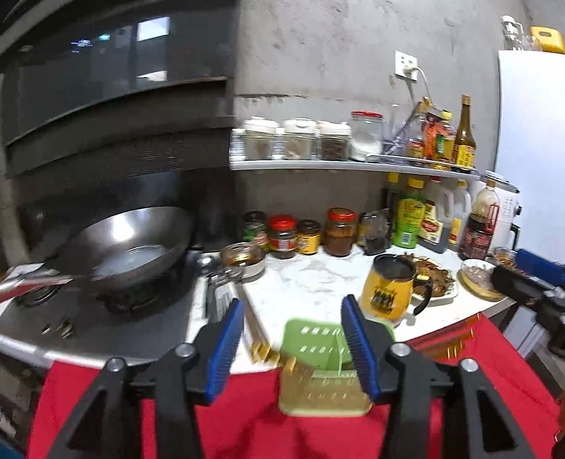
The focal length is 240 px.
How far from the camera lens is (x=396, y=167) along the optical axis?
57.7cm

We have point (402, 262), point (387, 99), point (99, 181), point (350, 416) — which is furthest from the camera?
point (387, 99)

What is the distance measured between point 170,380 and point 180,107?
63.3 cm

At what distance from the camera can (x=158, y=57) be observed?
1.431 ft

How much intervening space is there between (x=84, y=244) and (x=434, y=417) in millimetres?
839

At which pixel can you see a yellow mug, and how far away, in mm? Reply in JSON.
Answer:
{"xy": [389, 293], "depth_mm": 397}

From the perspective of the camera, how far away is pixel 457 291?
0.53m

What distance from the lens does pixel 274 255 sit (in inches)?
27.81

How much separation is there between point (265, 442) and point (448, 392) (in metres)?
0.31

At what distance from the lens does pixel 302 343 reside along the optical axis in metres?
0.30

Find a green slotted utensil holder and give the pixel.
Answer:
[319, 368]

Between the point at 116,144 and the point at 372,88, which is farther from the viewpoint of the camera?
the point at 372,88

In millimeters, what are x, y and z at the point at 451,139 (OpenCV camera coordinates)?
(518, -290, 590)

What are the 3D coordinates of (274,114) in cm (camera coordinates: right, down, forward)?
(-2.2, -31.1, 60.8)

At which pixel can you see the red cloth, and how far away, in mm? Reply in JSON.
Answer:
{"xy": [276, 445], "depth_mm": 232}

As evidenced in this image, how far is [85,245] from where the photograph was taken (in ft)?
1.60

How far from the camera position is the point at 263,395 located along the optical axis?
1.020 feet

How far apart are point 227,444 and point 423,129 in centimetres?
86.2

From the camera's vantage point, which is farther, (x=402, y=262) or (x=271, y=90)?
(x=271, y=90)

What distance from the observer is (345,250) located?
2.322 feet

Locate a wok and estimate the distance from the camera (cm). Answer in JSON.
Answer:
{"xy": [122, 251], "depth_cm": 55.1}
